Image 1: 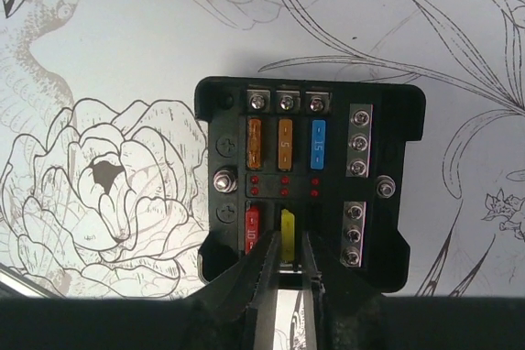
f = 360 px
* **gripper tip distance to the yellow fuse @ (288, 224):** 7 millimetres
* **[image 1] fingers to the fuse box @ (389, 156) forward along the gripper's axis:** 28 millimetres
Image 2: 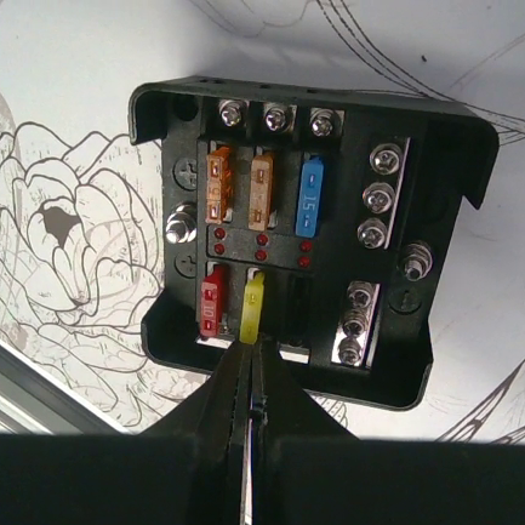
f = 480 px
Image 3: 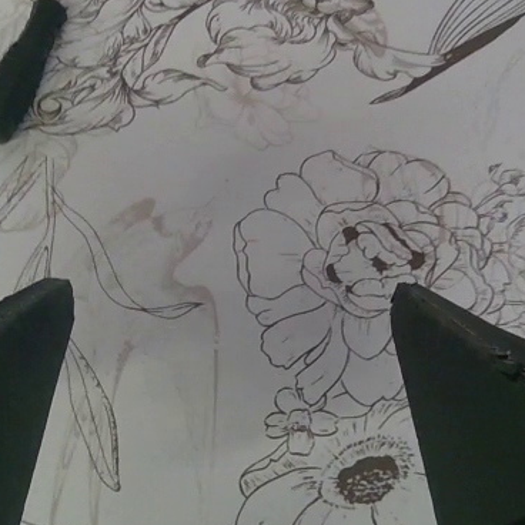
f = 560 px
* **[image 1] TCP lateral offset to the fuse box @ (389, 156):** right 45 millimetres
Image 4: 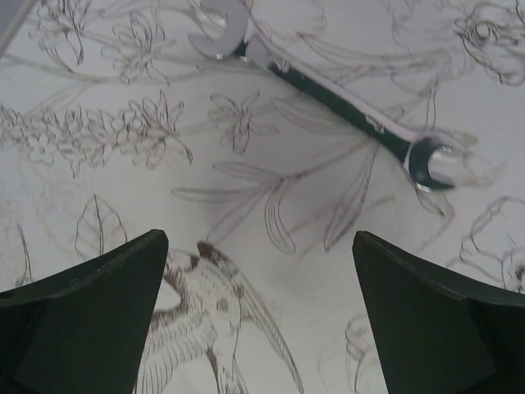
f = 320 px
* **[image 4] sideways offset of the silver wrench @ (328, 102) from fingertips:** right 46 millimetres
